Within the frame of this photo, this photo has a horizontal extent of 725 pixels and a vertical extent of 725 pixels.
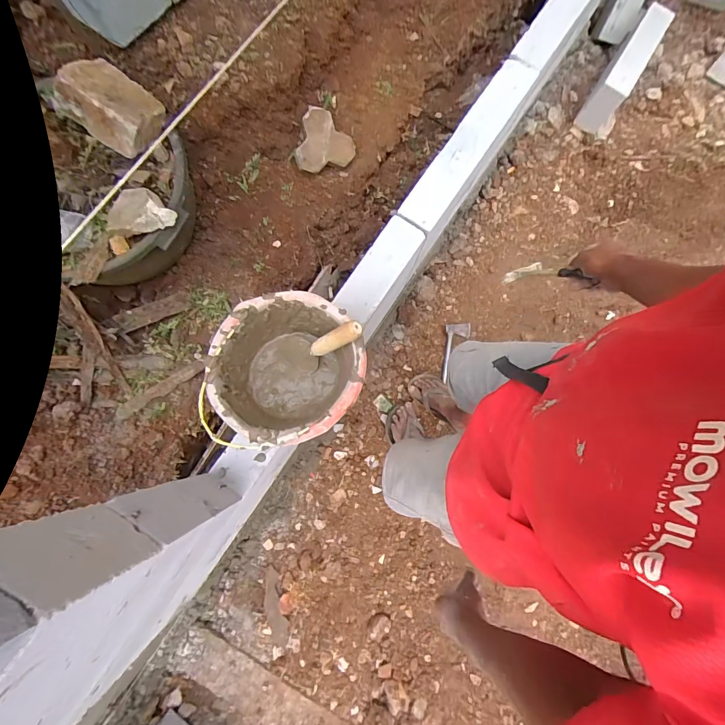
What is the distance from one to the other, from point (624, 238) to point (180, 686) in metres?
2.076

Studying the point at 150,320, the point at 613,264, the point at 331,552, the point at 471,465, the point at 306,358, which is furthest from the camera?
the point at 331,552

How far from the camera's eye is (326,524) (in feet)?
4.342

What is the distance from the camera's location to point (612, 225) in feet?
4.876

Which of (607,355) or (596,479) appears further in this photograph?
(607,355)

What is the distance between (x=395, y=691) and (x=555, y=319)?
1301mm

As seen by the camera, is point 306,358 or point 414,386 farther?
point 414,386

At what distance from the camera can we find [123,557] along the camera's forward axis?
40.9 centimetres

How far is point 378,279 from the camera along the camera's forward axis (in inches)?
38.37

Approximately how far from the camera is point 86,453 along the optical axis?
108.9 centimetres

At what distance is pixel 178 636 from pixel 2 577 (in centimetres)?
116.1

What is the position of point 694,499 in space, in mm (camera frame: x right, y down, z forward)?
(135, 56, 160)

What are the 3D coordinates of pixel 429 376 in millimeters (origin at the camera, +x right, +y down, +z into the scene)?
(234, 48, 1380)

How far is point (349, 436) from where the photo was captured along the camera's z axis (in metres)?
1.361

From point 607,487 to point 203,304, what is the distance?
1.207 meters

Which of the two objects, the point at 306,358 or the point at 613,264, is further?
the point at 306,358

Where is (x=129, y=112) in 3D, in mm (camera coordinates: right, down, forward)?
(-517, -556, 877)

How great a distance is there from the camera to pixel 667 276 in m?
0.514

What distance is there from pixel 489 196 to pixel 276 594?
1604 mm

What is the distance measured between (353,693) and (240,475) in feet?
3.033

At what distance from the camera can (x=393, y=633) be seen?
1258 mm

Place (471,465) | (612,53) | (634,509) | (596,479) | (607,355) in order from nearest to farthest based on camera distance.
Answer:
(634,509) → (596,479) → (607,355) → (471,465) → (612,53)

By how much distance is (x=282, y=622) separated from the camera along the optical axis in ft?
4.166
